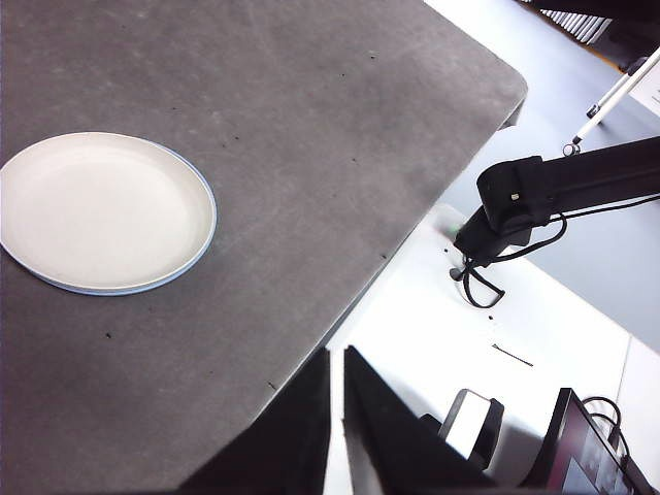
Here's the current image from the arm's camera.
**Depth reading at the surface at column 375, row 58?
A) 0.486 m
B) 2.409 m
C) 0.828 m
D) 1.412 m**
C)

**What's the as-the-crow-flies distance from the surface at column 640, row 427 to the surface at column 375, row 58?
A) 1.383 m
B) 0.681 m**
B)

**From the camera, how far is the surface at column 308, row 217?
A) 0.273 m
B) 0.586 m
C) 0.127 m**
B)

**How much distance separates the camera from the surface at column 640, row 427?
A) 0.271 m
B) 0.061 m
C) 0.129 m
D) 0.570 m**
D)

